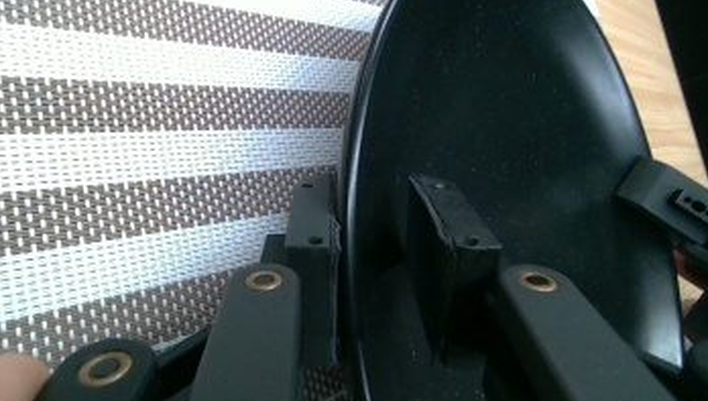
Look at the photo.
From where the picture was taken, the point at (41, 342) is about 78 mm away.
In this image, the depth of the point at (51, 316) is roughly 79 mm.
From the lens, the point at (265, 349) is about 56 mm away.
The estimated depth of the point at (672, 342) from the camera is 205 mm.
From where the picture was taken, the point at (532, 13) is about 186 mm away.
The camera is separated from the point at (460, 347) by 79 mm.
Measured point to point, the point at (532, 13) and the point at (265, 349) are 183 mm apart.
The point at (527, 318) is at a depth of 63 mm.
